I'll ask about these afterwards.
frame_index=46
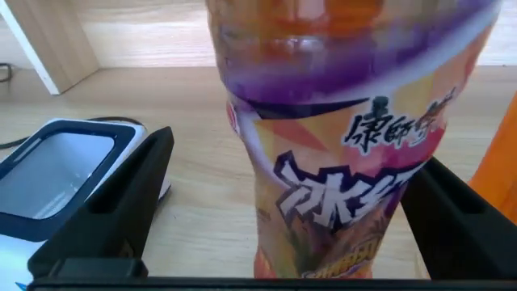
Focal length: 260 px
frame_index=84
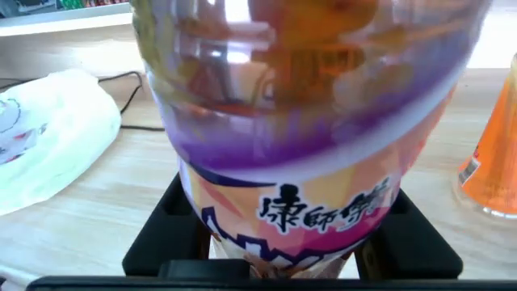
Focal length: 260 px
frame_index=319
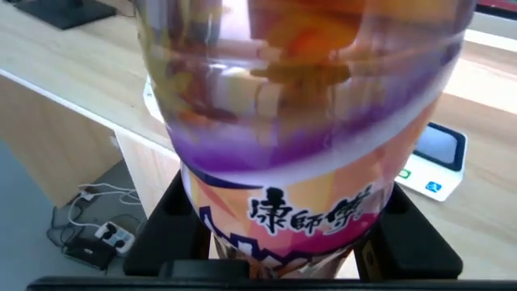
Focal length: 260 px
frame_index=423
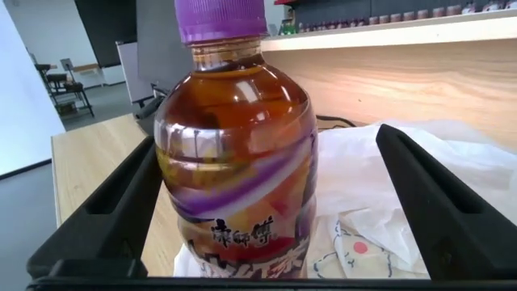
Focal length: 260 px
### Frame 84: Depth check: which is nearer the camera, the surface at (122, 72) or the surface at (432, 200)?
surface at (432, 200)

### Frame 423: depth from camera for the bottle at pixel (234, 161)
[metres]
0.078

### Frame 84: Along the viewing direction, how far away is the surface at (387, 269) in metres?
0.070

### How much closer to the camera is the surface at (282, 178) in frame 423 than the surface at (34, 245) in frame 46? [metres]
0.053

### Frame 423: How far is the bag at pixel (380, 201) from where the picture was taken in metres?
0.265

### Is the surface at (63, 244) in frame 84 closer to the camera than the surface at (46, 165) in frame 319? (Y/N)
Y.

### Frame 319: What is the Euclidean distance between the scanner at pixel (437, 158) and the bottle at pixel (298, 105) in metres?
0.443

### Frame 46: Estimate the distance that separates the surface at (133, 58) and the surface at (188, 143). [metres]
0.231

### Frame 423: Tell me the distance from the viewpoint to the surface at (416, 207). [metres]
0.091

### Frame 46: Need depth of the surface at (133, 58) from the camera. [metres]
0.429

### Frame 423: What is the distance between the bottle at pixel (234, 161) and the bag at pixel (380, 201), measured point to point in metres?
0.234

